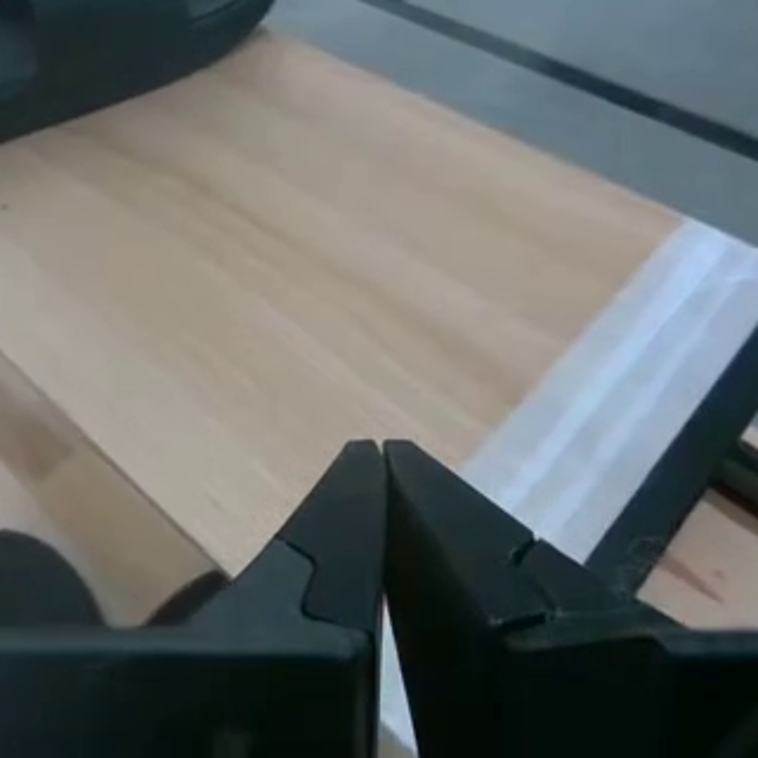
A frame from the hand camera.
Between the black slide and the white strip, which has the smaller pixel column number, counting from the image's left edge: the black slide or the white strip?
the black slide

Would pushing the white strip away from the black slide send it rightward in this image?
yes

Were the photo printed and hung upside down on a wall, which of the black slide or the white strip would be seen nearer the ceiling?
the white strip

